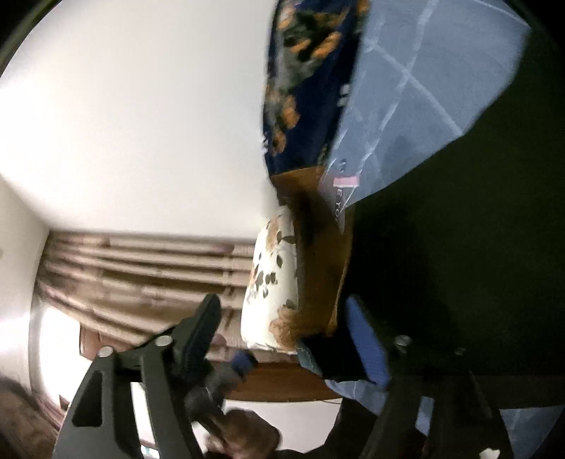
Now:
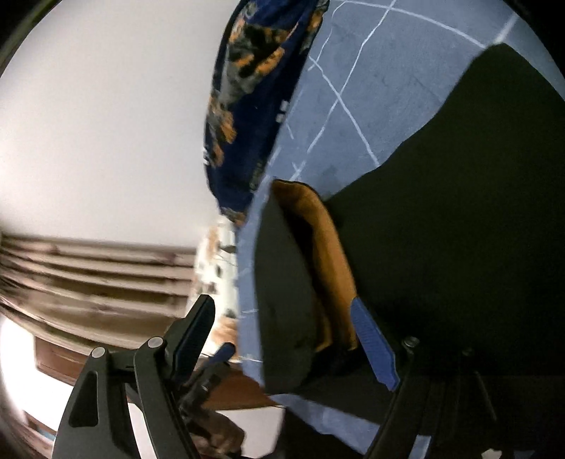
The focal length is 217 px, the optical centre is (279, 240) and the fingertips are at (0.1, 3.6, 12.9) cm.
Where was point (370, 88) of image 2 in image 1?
[441, 62]
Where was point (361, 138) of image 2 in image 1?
[440, 110]
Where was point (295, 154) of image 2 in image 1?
[366, 133]
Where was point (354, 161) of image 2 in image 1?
[435, 131]
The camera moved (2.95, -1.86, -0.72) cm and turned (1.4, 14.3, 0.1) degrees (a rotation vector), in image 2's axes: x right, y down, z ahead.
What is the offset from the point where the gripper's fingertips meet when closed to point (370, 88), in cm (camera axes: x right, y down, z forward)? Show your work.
Same point in image 1: (441, 62)
Lens distortion: too large to triangulate
Estimated depth ≈ 12.5 cm
Right of the camera ≈ 7.1 cm
Down from the camera ≈ -11.8 cm
From the fingertips = (right, down, depth) - fingertips = (7.1, -11.8, 12.5) - (0.1, 3.6, 12.9) = (7.0, -15.4, -0.4) cm
Is that point where the fingertips would close? no
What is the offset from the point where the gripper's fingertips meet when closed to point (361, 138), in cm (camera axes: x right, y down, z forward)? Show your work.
Same point in image 1: (440, 110)
Lens distortion: too large to triangulate
Estimated depth ≈ 14.5 cm
Right of the camera ≈ 6.3 cm
Down from the camera ≈ -7.9 cm
From the fingertips = (right, down, depth) - fingertips = (6.3, -7.9, 14.5) - (0.1, 3.6, 12.9) = (6.2, -11.5, 1.6) cm
Is that point where the fingertips would close? no
